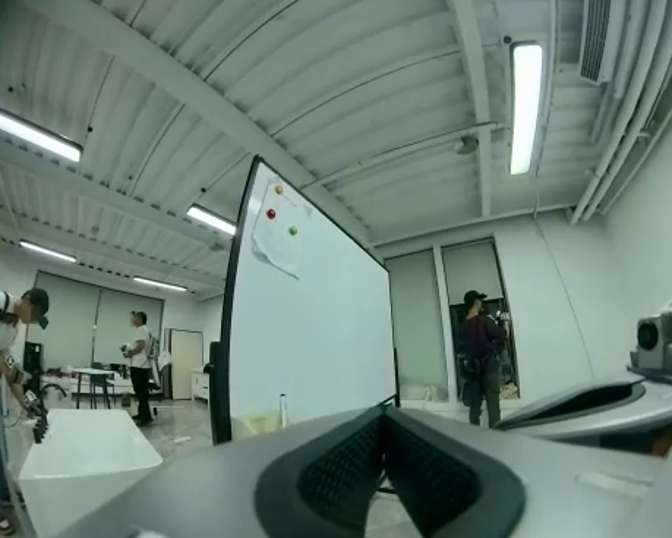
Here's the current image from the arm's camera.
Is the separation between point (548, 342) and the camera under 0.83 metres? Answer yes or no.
no
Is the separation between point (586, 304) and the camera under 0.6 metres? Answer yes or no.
no
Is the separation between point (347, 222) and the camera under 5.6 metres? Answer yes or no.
yes
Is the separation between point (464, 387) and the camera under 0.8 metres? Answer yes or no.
no
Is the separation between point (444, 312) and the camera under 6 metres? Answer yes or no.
yes
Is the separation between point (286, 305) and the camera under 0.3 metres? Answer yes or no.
no
